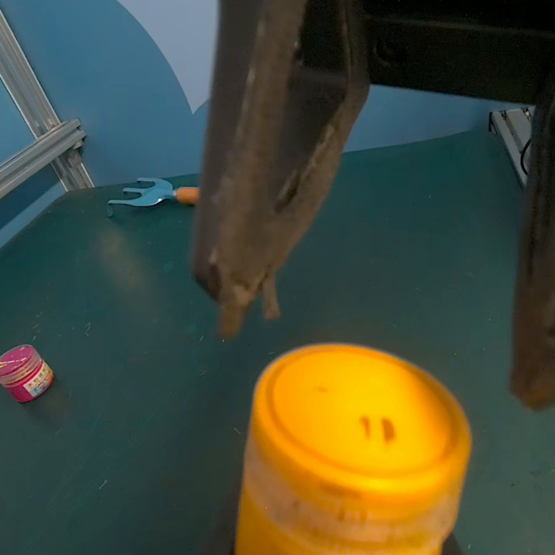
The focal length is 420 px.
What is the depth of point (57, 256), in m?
0.534
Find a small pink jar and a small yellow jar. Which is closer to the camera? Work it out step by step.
Small pink jar: pixel (20, 369), depth: about 34.4 cm
Small yellow jar: pixel (360, 437), depth: about 6.1 cm
Compare the depths: 6.1 < 34.4
Closer to the camera: small yellow jar
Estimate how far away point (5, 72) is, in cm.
61.1
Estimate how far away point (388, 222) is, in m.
0.455
